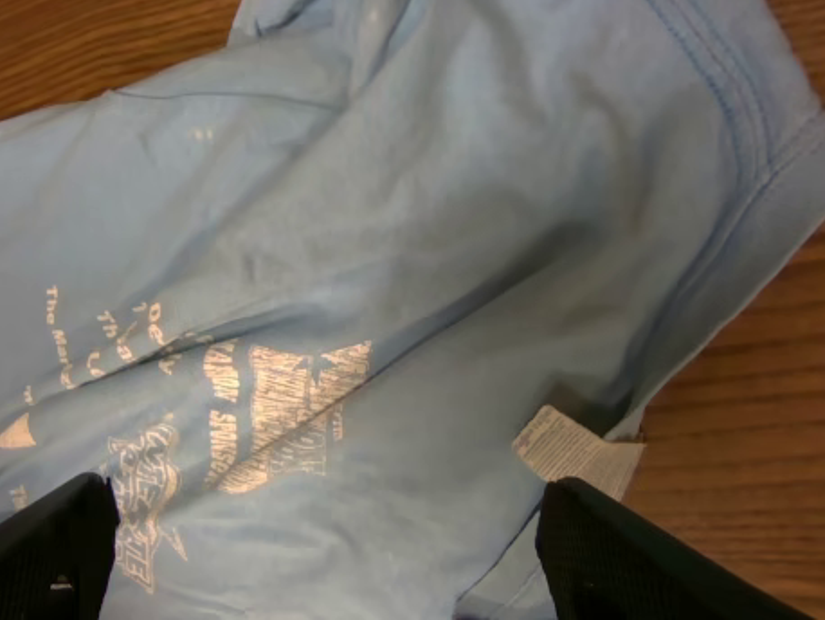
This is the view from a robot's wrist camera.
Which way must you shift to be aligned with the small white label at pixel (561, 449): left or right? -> right
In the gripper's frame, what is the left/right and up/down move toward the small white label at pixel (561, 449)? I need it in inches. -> right by 3.3, then down by 2.7
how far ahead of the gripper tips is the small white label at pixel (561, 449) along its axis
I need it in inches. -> 3.8
